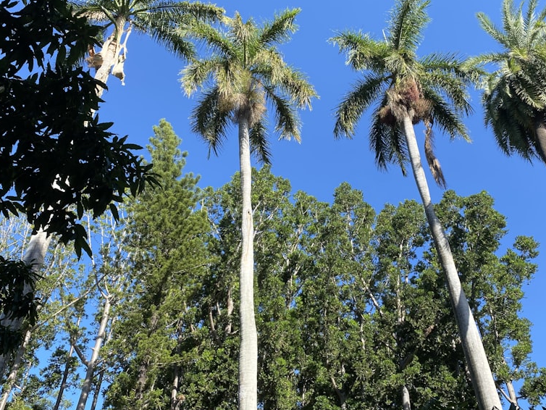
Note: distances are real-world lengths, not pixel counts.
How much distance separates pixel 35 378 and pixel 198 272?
8335mm

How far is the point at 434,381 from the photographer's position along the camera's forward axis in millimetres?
18854

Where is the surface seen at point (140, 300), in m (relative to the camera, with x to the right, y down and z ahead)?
(-4.47, 3.22, 16.17)

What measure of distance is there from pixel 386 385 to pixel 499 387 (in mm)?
4577

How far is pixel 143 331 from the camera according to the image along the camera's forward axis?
15.3 meters

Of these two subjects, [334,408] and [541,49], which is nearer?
[541,49]

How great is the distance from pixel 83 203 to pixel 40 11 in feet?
4.69

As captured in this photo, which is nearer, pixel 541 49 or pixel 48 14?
pixel 48 14

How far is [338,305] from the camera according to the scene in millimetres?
21311

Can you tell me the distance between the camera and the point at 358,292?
74.2 ft

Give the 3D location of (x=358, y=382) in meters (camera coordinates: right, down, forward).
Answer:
(3.72, 7.62, 19.96)

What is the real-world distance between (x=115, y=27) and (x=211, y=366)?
13.1m

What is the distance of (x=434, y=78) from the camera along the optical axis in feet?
49.8

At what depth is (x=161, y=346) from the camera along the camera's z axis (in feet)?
48.4

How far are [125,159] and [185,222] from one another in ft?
45.8

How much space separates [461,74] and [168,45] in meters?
9.39

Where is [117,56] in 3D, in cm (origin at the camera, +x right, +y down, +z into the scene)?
(-379, -366, 1155)

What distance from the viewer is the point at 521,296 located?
778 inches

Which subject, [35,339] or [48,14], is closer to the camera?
[48,14]

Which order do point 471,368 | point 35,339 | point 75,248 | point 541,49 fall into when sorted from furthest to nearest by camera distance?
point 35,339 > point 541,49 > point 471,368 > point 75,248

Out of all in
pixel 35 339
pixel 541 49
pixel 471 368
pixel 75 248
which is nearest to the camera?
pixel 75 248

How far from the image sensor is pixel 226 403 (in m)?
18.1

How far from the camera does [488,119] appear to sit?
1515cm
